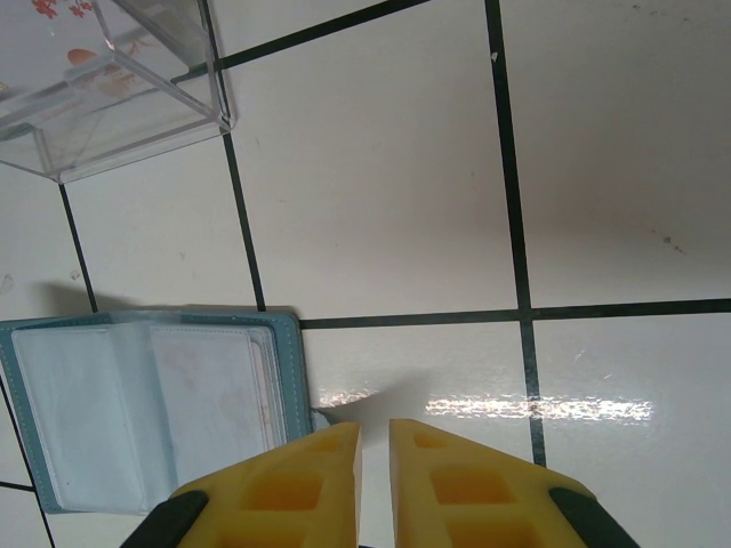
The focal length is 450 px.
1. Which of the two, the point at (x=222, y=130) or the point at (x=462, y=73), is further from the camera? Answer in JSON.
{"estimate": "point at (x=222, y=130)"}
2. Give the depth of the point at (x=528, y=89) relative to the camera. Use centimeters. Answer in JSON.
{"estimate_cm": 12.8}
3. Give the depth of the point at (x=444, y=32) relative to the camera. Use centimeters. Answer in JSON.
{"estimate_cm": 13.3}
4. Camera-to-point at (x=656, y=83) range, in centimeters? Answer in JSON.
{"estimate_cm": 11.7}
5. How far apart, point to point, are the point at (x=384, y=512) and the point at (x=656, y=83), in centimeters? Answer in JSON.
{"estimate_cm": 17.2}
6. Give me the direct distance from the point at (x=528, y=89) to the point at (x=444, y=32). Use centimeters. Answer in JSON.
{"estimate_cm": 3.0}
